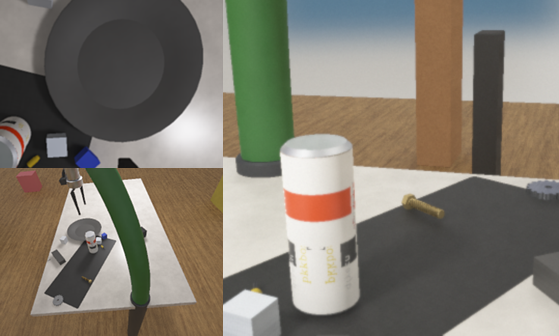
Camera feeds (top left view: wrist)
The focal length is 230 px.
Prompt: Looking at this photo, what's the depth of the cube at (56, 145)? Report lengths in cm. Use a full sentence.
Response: The estimated depth of the cube at (56, 145) from the camera is 33.3cm.

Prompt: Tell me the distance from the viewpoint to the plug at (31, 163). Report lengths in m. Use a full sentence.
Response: The z-distance from the camera to the plug at (31, 163) is 0.343m.

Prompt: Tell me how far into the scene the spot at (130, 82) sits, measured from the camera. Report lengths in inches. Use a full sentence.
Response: The depth of the spot at (130, 82) is 15.1in.

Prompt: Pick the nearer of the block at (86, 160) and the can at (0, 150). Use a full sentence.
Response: Comparing how far the block at (86, 160) and the can at (0, 150) are from the camera, the nearer is the can.

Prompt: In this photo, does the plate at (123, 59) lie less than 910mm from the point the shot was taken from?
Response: yes

